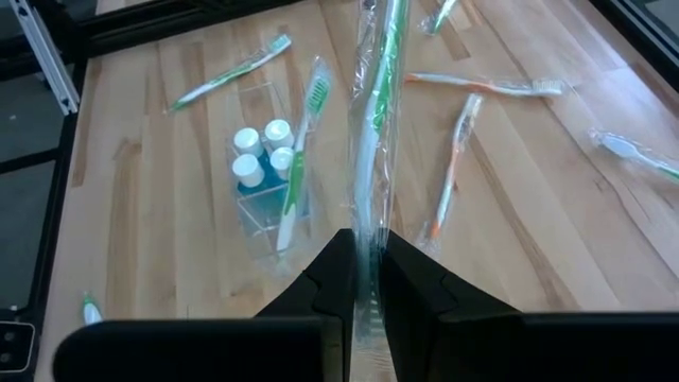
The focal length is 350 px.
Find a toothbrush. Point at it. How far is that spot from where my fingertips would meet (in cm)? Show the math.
Where the fingertips would meet: at (370, 248), depth ≈ 10.9 cm
Toothbrush: at (279, 44), depth ≈ 47.6 cm
Forward = object depth - fingertip depth = 47.6 - 10.9 = 36.7 cm
Right of the fingertips ≈ -9.0 cm
Down from the fingertips ≈ -21.9 cm
Straight-line distance = sqrt(forward^2 + right^2 + down^2) = sqrt(36.7^2 + (-9.0)^2 + (-21.9)^2) = 43.7 cm
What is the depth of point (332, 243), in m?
0.095
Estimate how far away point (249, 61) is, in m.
0.483
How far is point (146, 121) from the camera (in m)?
0.460
